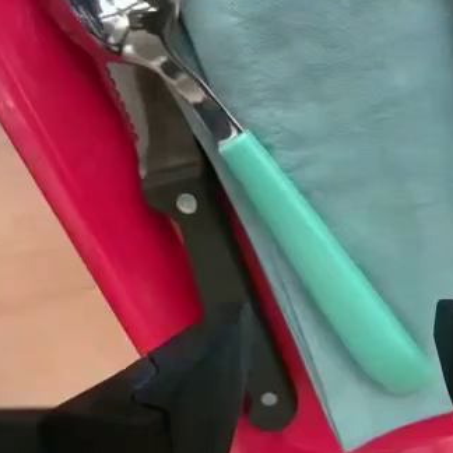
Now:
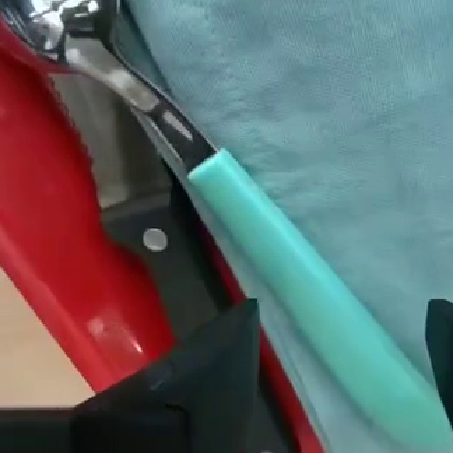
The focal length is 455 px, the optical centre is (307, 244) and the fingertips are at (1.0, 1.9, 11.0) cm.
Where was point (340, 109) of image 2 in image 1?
[342, 101]
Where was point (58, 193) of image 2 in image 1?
[108, 164]
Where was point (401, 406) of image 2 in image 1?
[388, 356]
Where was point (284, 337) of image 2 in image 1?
[288, 290]
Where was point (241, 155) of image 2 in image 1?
[261, 136]
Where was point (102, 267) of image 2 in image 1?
[140, 228]
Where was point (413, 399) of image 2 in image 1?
[398, 350]
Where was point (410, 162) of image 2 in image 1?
[396, 145]
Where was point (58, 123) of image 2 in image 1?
[110, 106]
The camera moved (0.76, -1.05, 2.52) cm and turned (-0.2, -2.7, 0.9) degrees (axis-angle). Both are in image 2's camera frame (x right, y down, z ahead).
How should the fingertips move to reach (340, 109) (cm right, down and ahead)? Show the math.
In image 1: (342, 101)
Lens distortion: small
Corrected for the turn = (342, 101) rotated by (0.2, 2.7, -0.9) degrees = (361, 98)
Disparity in x = 361 - 340 = 21 px
Pixels from centre = 361 - 307 = 54 px
Depth = (focal length * move right - pixels from centre * move ahead) / disparity = (455 * 0.76 - 54 * 2.52) / 21 = (345.8 - 136.08) / 21 = 209.72 / 21 = 10.0 cm
Right of the camera = (x - centre x) * depth / focal length = (340 - 307) * 10.0 / 455 = 0.7 cm
Down from the camera = (y - centre y) * depth / focal length = (109 - 244) * 10.0 / 455 = -3.0 cm
Offset = (right, down, depth) - fingertips = (0.7, -3.0, 10.0) - (1.0, 1.9, 11.0) = (-0.3, -4.9, -1.0) cm
Between the fingers? no
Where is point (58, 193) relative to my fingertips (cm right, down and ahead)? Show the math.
In image 1: (108, 164)
Lens distortion: small
Corrected for the turn = (108, 164) rotated by (0.2, 2.7, -0.9) degrees = (132, 167)
Disparity in x = 132 - 58 = 74 px
Pixels from centre = 132 - 307 = -175 px
Depth = (focal length * move right - pixels from centre * move ahead) / disparity = (455 * 0.76 - (-175) * 2.52) / 74 = (345.8 - (-441)) / 74 = 786.8 / 74 = 10.6 cm
Right of the camera = (x - centre x) * depth / focal length = (58 - 307) * 10.6 / 455 = -5.8 cm
Down from the camera = (y - centre y) * depth / focal length = (193 - 244) * 10.6 / 455 = -1.2 cm
Offset = (right, down, depth) - fingertips = (-5.8, -1.2, 10.6) - (1.0, 1.9, 11.0) = (-6.8, -3.1, -0.4) cm
Between the fingers? no
